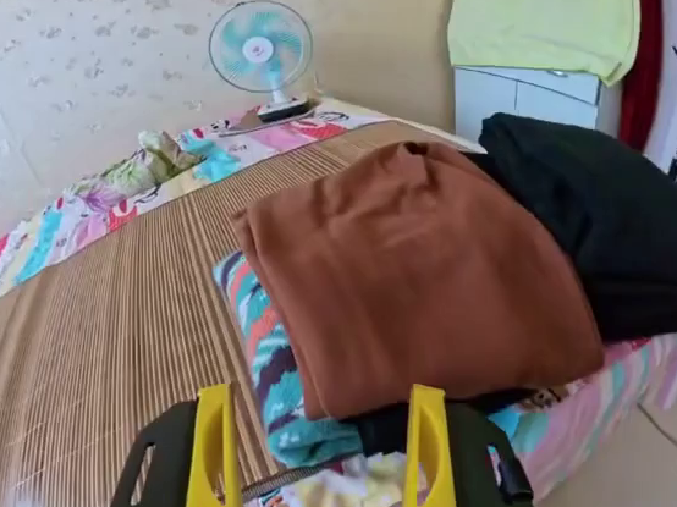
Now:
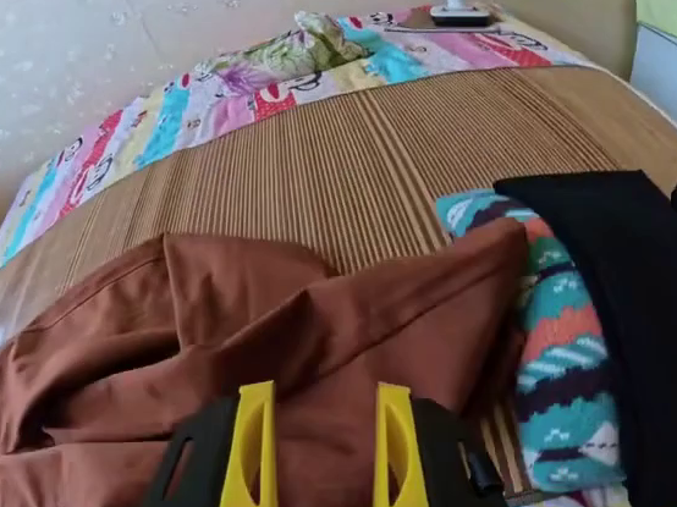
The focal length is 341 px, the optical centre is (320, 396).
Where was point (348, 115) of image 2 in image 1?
[172, 216]
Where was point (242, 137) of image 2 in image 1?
[94, 250]
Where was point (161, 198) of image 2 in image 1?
[29, 309]
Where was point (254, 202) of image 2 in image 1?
[92, 301]
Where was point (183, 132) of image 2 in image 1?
[52, 251]
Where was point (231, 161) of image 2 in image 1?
[84, 271]
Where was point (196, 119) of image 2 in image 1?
[63, 238]
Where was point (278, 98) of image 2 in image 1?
[125, 212]
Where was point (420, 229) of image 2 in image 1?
[206, 296]
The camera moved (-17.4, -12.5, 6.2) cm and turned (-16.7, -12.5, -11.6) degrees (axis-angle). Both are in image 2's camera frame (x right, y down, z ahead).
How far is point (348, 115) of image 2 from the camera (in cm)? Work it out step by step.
In image 1: (172, 216)
Lens distortion: too large to triangulate
Depth ≈ 62.5 cm
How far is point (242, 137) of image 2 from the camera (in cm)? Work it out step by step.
In image 1: (94, 250)
Lens distortion: too large to triangulate
Depth ≈ 70.6 cm
